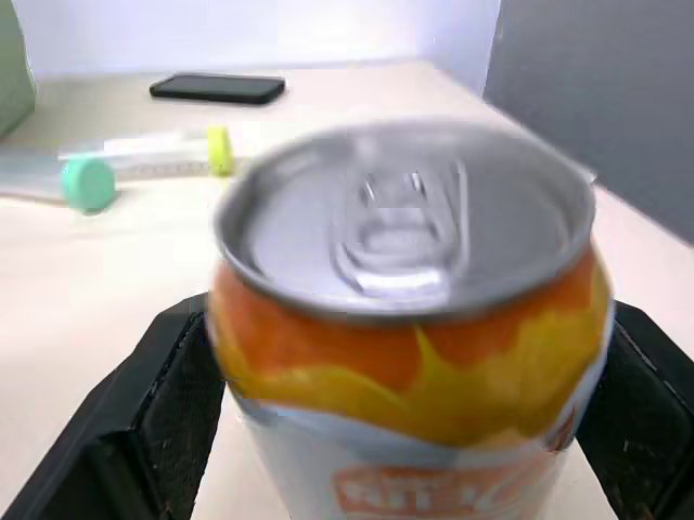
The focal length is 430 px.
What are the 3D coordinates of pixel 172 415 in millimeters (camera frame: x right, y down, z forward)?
(-26, 24, 65)

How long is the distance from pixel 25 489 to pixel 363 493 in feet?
0.143

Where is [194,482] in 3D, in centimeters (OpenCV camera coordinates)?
(-2.4, 3.7, 7.0)

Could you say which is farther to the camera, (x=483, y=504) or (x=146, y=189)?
(x=146, y=189)

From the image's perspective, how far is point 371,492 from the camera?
0.061 metres

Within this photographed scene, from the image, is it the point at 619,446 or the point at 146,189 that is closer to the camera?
the point at 619,446

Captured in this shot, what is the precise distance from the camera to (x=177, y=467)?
0.065 metres

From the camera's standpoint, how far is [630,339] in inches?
2.69

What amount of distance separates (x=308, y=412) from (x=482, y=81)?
758mm

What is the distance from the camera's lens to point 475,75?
0.703 metres

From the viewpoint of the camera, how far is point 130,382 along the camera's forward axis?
0.204 feet

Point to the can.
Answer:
(407, 359)

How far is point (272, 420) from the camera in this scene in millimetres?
66

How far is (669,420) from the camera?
0.198ft

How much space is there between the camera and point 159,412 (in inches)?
2.42

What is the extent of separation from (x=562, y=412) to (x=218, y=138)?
28.4 centimetres

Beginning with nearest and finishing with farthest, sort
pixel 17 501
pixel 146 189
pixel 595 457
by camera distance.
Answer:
1. pixel 17 501
2. pixel 595 457
3. pixel 146 189
